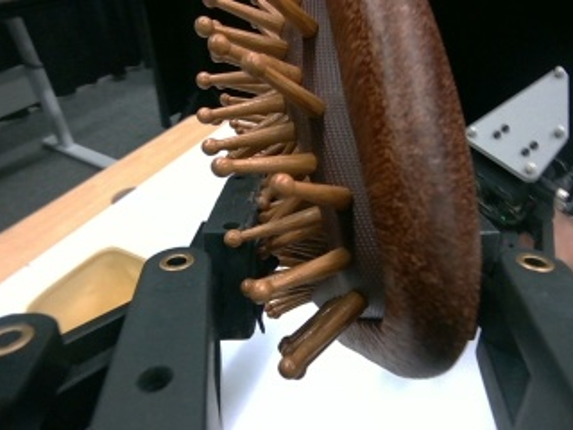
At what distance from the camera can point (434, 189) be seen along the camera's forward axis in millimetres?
61

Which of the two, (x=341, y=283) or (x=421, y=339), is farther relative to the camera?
(x=341, y=283)

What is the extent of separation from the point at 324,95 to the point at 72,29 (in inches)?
94.09

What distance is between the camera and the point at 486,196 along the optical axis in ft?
0.87

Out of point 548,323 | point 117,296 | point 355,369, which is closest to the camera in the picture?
point 548,323

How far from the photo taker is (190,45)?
128.1cm

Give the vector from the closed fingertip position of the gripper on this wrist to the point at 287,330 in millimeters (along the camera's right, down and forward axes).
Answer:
(-9, 111, 250)

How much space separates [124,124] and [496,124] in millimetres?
2006

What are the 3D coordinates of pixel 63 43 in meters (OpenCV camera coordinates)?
(-1.122, -0.863, 2.006)

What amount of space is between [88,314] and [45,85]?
5.311ft

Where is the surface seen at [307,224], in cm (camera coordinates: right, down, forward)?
(0.5, 0.2, 9.1)

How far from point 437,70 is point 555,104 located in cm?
22.3

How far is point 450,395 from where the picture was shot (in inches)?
12.19

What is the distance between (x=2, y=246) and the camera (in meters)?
0.47

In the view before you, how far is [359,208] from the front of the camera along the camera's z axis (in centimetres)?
7.9

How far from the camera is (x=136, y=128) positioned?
1.95 meters

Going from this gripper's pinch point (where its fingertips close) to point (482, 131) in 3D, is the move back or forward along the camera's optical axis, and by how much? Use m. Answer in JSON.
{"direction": "forward", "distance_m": 0.130}

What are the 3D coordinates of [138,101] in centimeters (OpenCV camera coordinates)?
(-81.5, -63.0, 219.1)

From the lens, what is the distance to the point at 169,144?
0.65 m

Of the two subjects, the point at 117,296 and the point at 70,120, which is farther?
the point at 70,120

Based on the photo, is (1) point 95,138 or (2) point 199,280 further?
(1) point 95,138

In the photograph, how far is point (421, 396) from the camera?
310 mm

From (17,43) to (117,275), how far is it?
1.57m

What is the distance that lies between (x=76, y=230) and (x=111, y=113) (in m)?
1.78

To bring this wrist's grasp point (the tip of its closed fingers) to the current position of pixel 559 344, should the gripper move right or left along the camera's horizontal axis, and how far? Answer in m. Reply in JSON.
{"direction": "right", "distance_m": 0.031}

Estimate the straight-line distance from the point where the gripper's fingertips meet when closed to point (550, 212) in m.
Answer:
0.21

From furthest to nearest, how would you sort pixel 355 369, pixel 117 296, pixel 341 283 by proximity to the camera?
pixel 355 369, pixel 117 296, pixel 341 283
